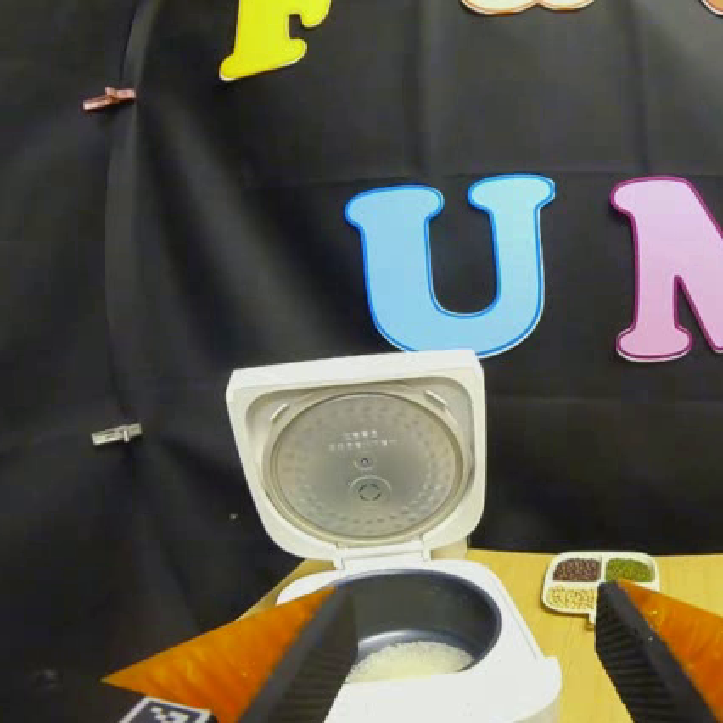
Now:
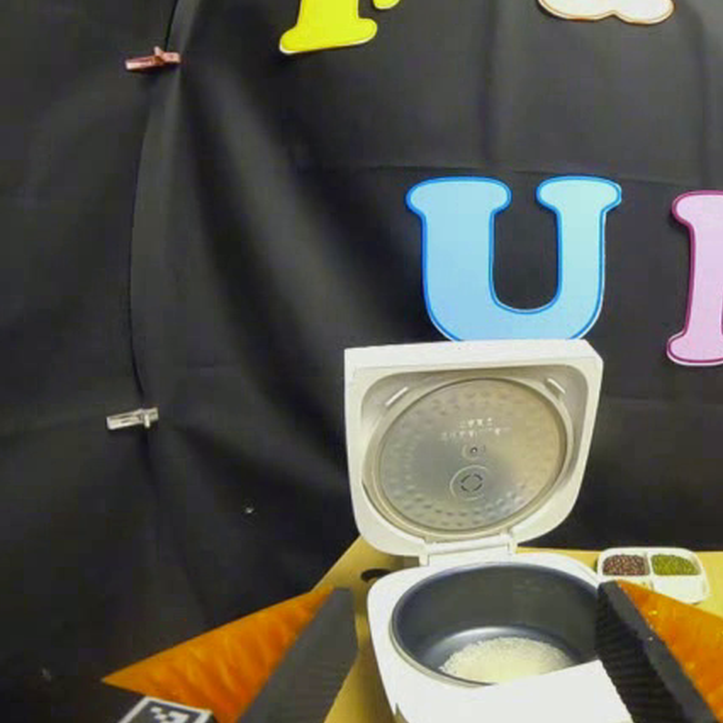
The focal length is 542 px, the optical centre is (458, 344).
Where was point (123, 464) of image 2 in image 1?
[110, 476]
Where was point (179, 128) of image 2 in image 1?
[139, 160]
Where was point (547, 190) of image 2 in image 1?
[478, 192]
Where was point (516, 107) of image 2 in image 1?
[445, 110]
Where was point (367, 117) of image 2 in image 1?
[305, 135]
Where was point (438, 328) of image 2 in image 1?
[383, 336]
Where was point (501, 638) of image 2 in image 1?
[414, 642]
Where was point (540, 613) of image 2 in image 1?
[449, 618]
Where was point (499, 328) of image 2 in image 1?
[440, 334]
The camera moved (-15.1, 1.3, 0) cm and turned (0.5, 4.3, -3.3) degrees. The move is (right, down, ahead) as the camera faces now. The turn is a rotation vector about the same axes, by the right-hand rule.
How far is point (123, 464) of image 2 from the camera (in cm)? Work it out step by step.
Match in image 1: (110, 476)
Lens distortion: too large to triangulate
Depth by eye ≈ 80.4 cm
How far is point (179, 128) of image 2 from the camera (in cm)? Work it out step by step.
Match in image 1: (139, 160)
Lens distortion: too large to triangulate
Depth by eye ≈ 84.1 cm
